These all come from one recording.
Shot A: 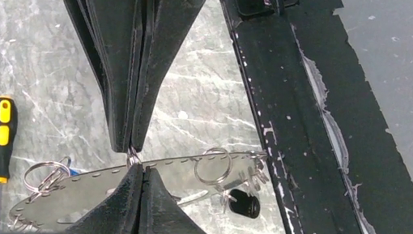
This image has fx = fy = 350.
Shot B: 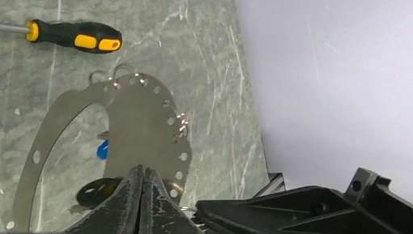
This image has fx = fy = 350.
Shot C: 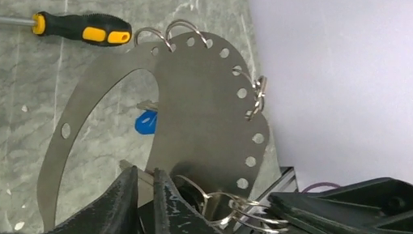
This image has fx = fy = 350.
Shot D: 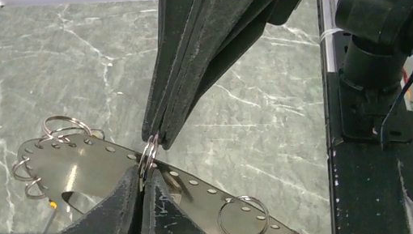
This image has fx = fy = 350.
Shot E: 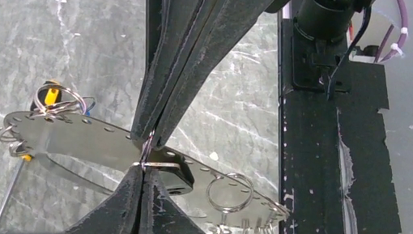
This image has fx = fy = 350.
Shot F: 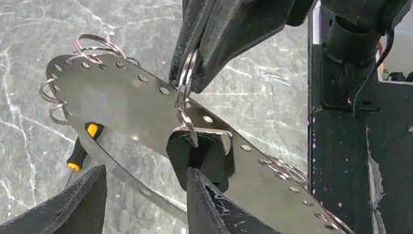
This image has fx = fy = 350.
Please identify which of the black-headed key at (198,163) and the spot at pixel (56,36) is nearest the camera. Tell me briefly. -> Going with the black-headed key at (198,163).
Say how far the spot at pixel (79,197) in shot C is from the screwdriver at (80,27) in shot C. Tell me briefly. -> About 155 mm apart.
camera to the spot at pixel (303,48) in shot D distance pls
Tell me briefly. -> Close to 539 mm.
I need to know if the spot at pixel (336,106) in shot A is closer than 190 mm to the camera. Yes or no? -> no
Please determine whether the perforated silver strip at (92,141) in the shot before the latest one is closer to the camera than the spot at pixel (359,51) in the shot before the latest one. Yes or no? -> yes
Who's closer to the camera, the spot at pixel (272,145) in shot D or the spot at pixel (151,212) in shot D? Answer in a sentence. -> That's the spot at pixel (151,212) in shot D.
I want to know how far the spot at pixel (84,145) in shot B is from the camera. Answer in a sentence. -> I'd estimate 339 mm.
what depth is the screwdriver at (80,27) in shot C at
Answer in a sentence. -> The camera is 305 mm from the screwdriver at (80,27) in shot C.
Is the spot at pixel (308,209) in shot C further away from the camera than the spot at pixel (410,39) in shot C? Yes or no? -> no
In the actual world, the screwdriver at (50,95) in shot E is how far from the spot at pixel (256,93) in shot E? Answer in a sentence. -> That's roughly 252 mm.
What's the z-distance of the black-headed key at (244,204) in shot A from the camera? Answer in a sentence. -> It's about 344 mm away.
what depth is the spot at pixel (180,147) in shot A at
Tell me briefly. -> Roughly 374 mm.
